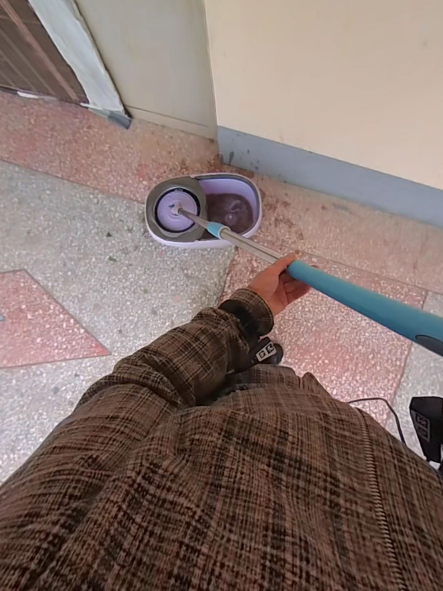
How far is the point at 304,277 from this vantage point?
17.90 inches

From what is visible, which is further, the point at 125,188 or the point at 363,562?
the point at 125,188

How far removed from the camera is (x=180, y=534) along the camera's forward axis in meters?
0.134

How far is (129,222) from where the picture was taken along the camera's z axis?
4.422ft

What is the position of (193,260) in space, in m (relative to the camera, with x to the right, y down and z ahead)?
(-0.129, -0.158, 1.332)

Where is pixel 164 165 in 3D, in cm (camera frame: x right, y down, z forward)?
(-26.2, -60.3, 135.4)

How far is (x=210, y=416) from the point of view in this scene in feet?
0.694

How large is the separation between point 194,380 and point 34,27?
130.8 centimetres

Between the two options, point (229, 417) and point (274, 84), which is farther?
point (274, 84)

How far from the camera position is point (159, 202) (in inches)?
44.25

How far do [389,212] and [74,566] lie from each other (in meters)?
1.523

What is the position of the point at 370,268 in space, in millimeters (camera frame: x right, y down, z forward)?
(667, -121, 1305)

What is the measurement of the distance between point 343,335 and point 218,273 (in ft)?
2.062

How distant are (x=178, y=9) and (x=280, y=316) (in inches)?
42.33

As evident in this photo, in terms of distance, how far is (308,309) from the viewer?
1314mm

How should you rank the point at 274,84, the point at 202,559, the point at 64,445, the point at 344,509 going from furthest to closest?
the point at 274,84, the point at 64,445, the point at 344,509, the point at 202,559

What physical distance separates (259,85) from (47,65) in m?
0.842

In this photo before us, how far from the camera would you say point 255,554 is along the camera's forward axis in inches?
5.21

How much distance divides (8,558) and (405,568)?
19.0 centimetres

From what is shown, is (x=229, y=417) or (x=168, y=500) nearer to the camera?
(x=168, y=500)

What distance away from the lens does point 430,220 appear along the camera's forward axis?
1273mm

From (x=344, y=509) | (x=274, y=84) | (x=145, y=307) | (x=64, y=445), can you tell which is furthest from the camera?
(x=145, y=307)

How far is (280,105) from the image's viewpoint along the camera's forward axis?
39.36 inches
